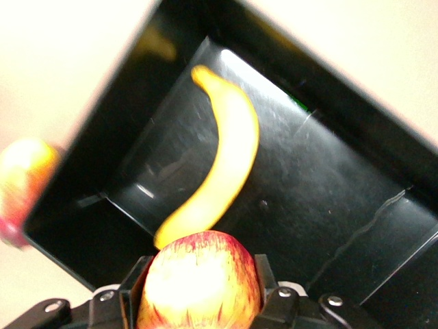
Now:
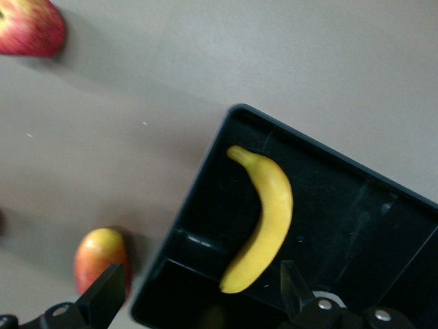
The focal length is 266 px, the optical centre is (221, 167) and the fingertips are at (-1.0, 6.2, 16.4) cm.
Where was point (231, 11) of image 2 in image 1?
out of view
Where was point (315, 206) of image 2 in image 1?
[289, 167]
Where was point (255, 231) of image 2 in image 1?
[207, 177]
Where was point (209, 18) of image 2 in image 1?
out of view
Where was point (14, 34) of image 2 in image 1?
out of view
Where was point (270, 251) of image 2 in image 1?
[218, 201]
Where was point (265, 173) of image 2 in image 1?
[229, 101]
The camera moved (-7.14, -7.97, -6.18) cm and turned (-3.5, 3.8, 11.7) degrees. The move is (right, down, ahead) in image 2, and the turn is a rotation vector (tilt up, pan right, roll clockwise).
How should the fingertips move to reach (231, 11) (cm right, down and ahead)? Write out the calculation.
In image 1: out of view, so can't triangulate
Depth ≈ 28.3 cm
Right of the camera ≈ 1.1 cm
Down from the camera ≈ -16.8 cm
Offset = (right, down, depth) - fingertips = (1.1, -16.8, 28.3) - (-1.0, 6.2, 16.4) = (2.1, -23.0, 11.9) cm
Between the fingers? no
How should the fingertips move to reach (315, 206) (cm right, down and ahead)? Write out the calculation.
In image 1: (289, 167)
Lens distortion: small
Without the rotation = (289, 167) rotated by (3.5, -3.8, -11.7) degrees = (268, 139)
Parallax in y = 139 - 206 = -67 px
Pixels from centre = 139 - 167 = -28 px
Depth = (focal length × move down - pixels from centre × move ahead) / parallax = (266 × (-7.97) - (-28) × (-6.18)) / (-67) = (-2120.02 - 173.04) / (-67) = -2293.06 / (-67) = 34.2 cm
Right of the camera = (x - centre x) × depth / focal length = (315 - 221) × 34.2 / 266 = 12.1 cm
Down from the camera = (y - centre y) × depth / focal length = (206 - 167) × 34.2 / 266 = 5.0 cm
Offset = (right, down, depth) - fingertips = (12.1, 5.0, 34.2) - (-1.0, 6.2, 16.4) = (13.1, -1.2, 17.8) cm
Between the fingers? no
